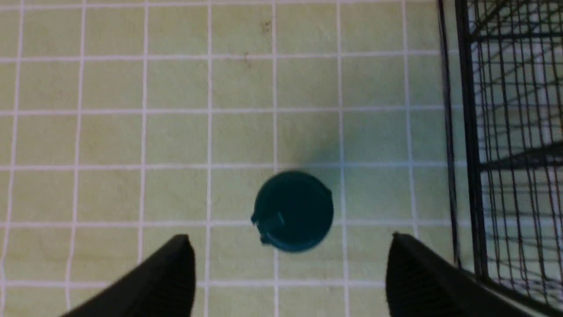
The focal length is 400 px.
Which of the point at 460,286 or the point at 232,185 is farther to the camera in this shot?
the point at 232,185

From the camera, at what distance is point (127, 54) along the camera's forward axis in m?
0.302

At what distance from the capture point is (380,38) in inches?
11.62

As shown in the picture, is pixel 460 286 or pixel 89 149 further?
pixel 89 149

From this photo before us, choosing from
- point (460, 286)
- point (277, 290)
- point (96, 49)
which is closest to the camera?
point (460, 286)

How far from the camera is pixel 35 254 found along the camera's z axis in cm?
28.5

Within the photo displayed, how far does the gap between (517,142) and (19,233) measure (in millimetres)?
360

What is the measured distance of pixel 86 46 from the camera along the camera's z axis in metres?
0.305

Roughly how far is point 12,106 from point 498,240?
1.199ft

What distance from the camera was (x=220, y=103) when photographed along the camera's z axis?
0.294 m

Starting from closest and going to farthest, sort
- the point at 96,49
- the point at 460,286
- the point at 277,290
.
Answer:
the point at 460,286 → the point at 277,290 → the point at 96,49

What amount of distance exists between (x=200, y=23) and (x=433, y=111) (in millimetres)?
185

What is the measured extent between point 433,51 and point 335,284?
182 millimetres

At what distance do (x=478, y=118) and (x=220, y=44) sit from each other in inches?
7.72

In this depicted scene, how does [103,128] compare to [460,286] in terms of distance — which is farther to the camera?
[103,128]

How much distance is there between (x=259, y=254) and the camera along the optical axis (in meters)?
0.279

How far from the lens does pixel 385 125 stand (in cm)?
28.7

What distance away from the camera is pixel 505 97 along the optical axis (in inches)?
10.64

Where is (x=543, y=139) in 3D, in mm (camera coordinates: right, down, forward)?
(183, -17, 280)

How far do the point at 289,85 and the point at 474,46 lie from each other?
0.137m

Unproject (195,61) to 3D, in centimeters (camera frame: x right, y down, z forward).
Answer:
(-6.6, -7.6, 29.9)

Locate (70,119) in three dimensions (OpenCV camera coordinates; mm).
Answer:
(-159, -33, 298)

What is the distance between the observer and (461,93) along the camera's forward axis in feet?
0.943
